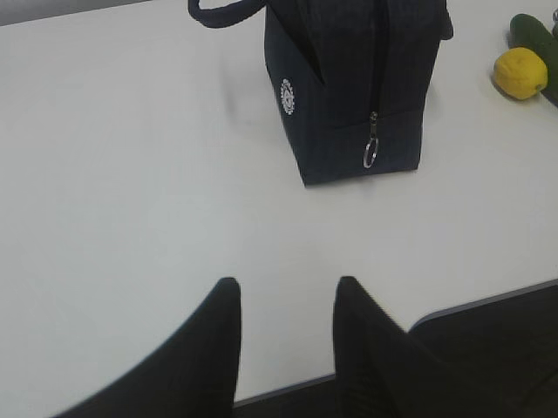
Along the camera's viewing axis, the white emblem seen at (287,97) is 0.409 m out.
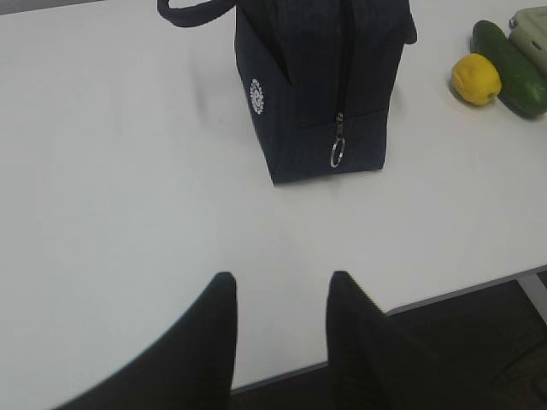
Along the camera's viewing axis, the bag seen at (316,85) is 0.327 m out.
